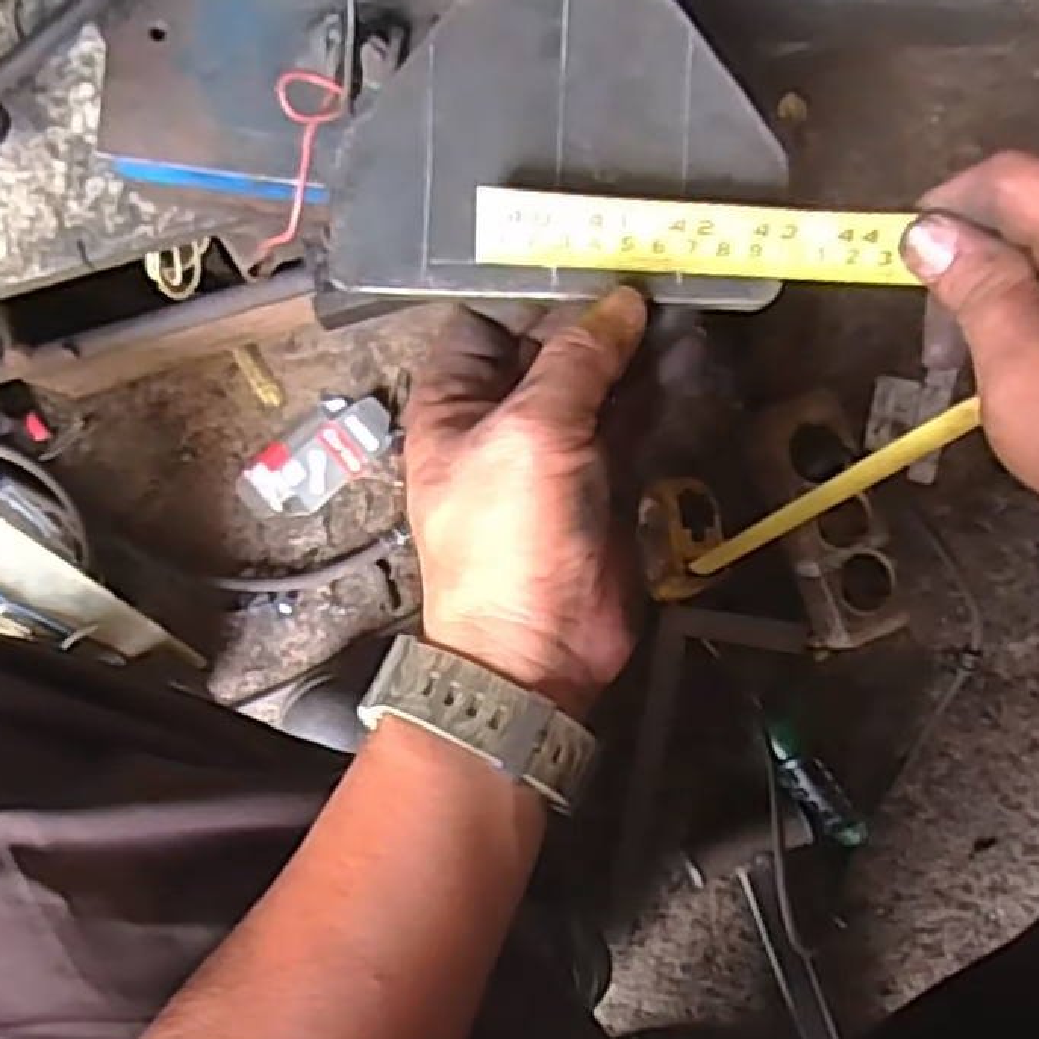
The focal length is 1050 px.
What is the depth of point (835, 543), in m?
0.669
